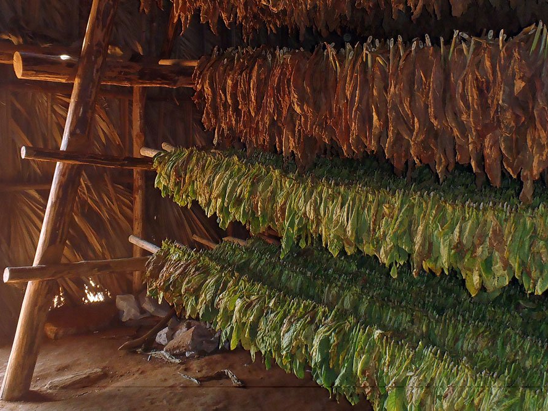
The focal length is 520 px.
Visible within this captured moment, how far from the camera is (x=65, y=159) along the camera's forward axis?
3.36 m

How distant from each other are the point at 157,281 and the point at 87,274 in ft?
2.12

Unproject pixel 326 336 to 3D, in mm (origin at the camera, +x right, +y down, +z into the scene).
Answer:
(230, 573, 2257)

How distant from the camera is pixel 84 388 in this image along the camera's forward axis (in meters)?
3.87

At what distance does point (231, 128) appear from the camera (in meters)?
2.86

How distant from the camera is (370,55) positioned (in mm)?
1876

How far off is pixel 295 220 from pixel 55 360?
3112mm

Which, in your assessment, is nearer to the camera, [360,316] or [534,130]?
[534,130]

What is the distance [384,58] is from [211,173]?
128 cm

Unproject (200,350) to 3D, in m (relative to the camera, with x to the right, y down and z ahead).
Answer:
(-0.65, 1.27, 4.52)

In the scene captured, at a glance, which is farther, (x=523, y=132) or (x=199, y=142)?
(x=199, y=142)

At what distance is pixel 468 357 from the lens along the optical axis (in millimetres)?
1998

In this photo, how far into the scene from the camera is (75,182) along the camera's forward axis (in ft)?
11.7

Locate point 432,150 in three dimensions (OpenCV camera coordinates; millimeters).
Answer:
(547, -191, 1791)

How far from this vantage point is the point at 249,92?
255 cm

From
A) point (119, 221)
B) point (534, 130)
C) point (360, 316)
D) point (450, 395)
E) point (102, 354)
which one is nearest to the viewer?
point (534, 130)

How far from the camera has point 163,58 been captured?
487 centimetres

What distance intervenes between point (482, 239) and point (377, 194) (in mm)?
468

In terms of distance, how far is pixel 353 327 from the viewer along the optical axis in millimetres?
2264

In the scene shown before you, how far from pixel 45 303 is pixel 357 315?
92.4 inches

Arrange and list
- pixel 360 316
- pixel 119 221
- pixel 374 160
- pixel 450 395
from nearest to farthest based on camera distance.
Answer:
pixel 450 395 → pixel 360 316 → pixel 374 160 → pixel 119 221

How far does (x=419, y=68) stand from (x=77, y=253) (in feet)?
14.0

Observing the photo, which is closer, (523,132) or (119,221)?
(523,132)
